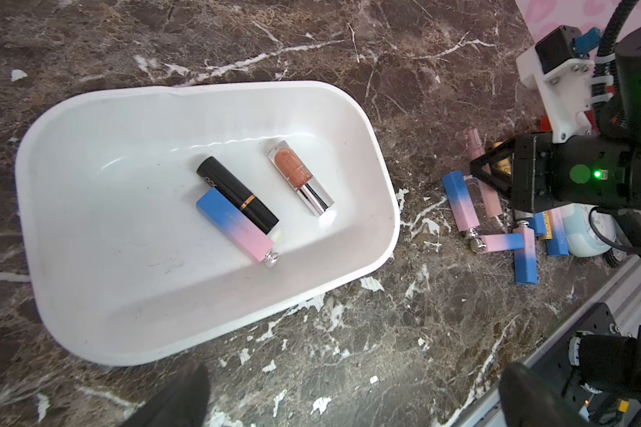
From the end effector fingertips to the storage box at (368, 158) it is 21.8 centimeters.
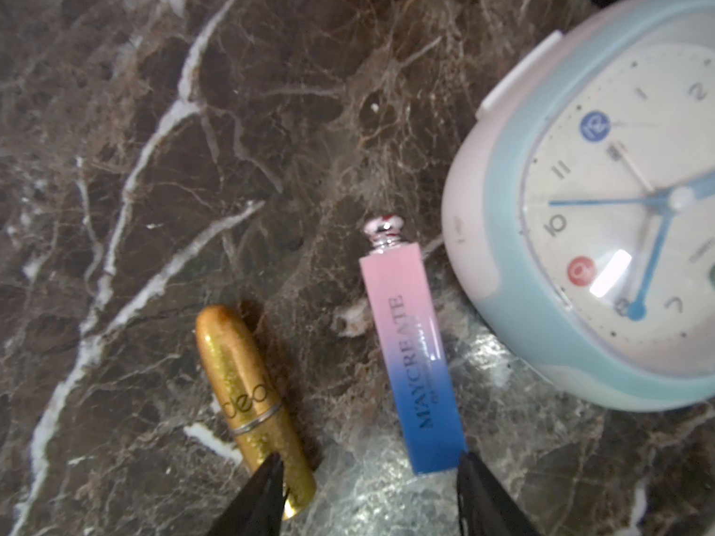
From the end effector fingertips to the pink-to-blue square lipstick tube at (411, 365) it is 2.5 centimeters.
